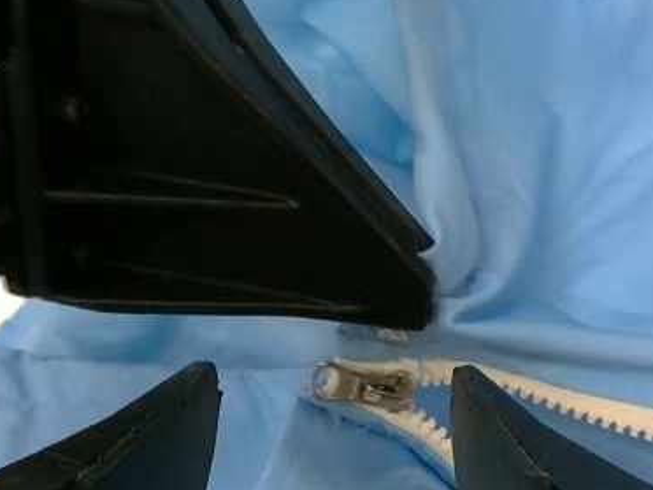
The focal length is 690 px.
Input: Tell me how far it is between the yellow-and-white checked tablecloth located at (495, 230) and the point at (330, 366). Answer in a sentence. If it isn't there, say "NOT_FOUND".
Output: NOT_FOUND
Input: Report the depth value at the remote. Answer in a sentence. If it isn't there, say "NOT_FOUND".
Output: NOT_FOUND
